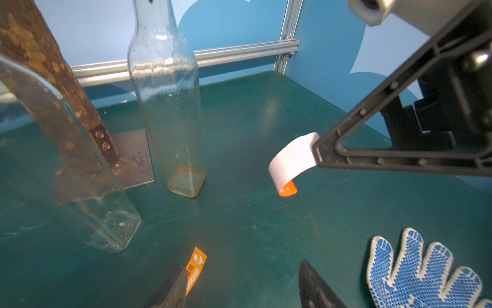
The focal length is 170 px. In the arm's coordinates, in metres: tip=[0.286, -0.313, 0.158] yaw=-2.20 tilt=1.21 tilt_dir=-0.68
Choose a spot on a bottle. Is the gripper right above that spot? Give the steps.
Bottle: pixel (163, 66)
Going straight down, the gripper lands at: (227, 303)
Gap right in the image ≈ -0.075 m
Gap up in the image ≈ 0.135 m
Image right, in the arm's axes = (cos(yaw), sin(yaw)) = (cos(-2.20), sin(-2.20)) = (-0.589, -0.808)
Image up, in the arm's axes = (-sin(yaw), cos(yaw)) = (0.808, -0.589)
Move = gap right * image right + gap up * image up = -0.075 * (-0.589, -0.808) + 0.135 * (0.808, -0.589) = (0.153, -0.019) m
Goal = tip + move = (0.286, -0.313) + (0.153, -0.019) = (0.439, -0.332) m
Distance to move = sqrt(0.153^2 + (-0.019)^2) = 0.154 m
Lined up (within 0.02 m)? 0.154 >= 0.02, so no
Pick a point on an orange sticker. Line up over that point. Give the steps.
Orange sticker: pixel (198, 257)
Going straight down, the gripper lands at: (227, 303)
Gap right in the image ≈ -0.041 m
Gap up in the image ≈ 0.046 m
Image right, in the arm's axes = (cos(yaw), sin(yaw)) = (cos(-2.20), sin(-2.20)) = (-0.589, -0.808)
Image up, in the arm's axes = (-sin(yaw), cos(yaw)) = (0.808, -0.589)
Move = gap right * image right + gap up * image up = -0.041 * (-0.589, -0.808) + 0.046 * (0.808, -0.589) = (0.061, 0.006) m
Goal = tip + move = (0.286, -0.313) + (0.061, 0.006) = (0.347, -0.307) m
Distance to move = sqrt(0.061^2 + 0.006^2) = 0.061 m
Lined up before moving (within 0.02 m)? 0.061 >= 0.02, so no
